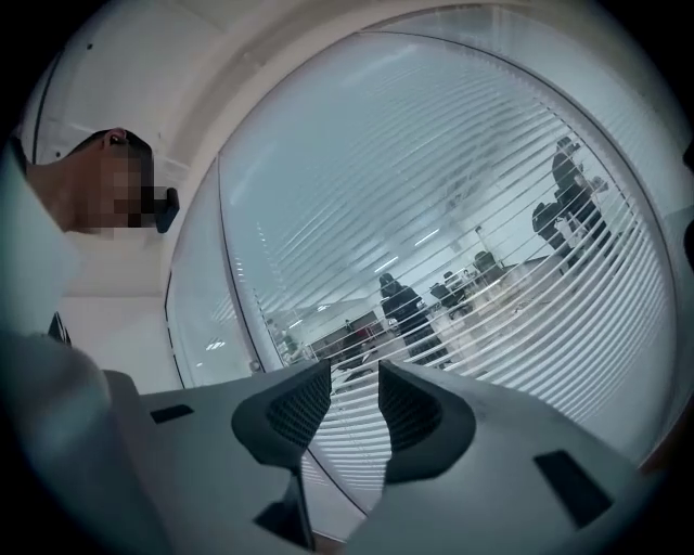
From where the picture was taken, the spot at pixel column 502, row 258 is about 20.7 cm away.
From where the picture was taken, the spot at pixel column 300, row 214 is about 35.6 cm away.
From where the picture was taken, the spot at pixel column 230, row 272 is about 45.5 cm away.
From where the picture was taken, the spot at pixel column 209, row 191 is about 61.4 cm away.
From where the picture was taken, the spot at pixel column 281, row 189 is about 39.1 cm away.
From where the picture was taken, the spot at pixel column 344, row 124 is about 32.4 cm away.
